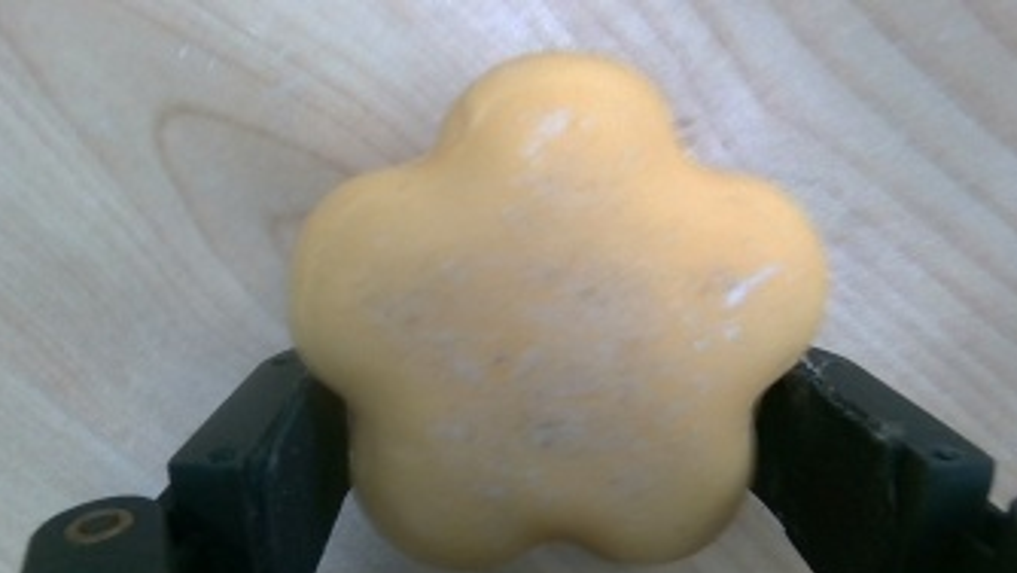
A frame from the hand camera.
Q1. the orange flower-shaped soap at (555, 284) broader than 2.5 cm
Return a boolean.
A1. True

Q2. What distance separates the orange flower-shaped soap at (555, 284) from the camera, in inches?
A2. 2.8 in

